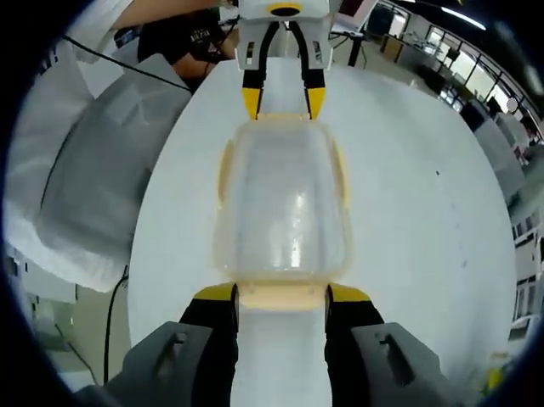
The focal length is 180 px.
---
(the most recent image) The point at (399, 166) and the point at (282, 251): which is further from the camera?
the point at (399, 166)
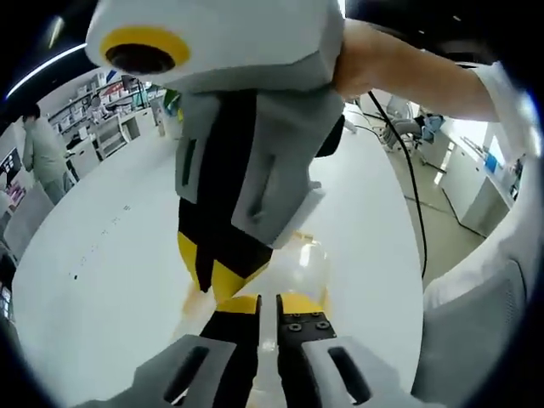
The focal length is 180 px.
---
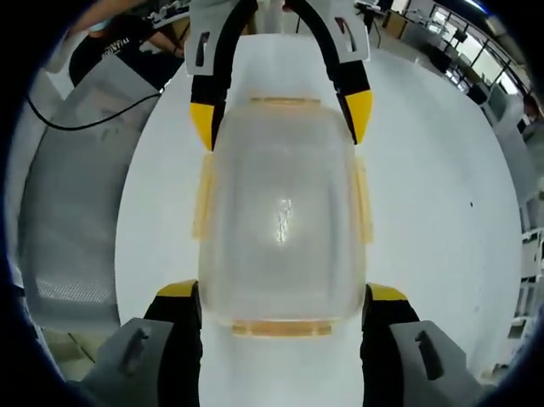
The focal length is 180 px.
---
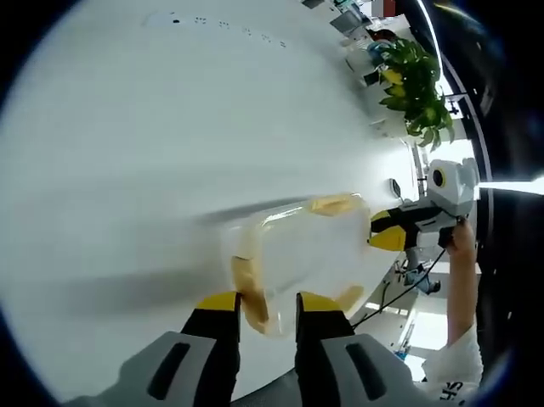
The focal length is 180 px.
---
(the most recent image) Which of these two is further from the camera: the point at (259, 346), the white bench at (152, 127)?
the point at (259, 346)
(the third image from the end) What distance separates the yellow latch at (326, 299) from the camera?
200 millimeters
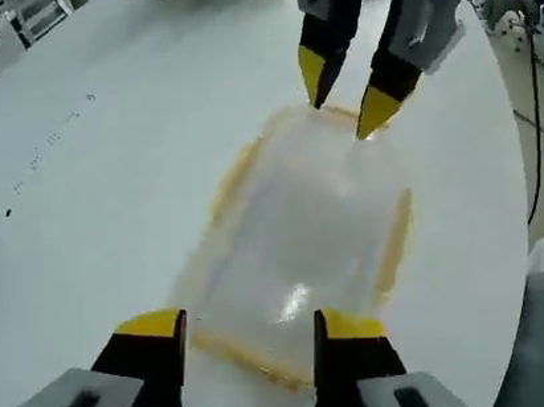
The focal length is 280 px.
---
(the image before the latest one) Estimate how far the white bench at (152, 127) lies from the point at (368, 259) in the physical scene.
458 millimeters
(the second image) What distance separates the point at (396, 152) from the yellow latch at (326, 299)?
3143 millimeters
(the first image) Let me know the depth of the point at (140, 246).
212 millimeters
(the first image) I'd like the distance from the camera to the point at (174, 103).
332 millimeters
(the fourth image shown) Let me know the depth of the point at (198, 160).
159 millimeters
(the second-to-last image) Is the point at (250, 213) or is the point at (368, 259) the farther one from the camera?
the point at (368, 259)
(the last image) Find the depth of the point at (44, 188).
270 millimeters
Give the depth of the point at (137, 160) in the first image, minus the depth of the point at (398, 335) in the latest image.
74 millimeters
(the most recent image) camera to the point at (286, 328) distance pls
198 millimeters
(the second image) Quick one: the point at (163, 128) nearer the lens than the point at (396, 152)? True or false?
true
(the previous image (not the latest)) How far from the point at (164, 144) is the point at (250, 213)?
114 millimeters
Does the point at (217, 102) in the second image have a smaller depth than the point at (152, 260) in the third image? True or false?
true
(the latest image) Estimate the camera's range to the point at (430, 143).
267 millimeters
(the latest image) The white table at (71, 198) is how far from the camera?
260 millimeters
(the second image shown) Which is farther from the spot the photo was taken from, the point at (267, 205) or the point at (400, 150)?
the point at (400, 150)
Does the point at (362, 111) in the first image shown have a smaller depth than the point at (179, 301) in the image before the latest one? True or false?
false
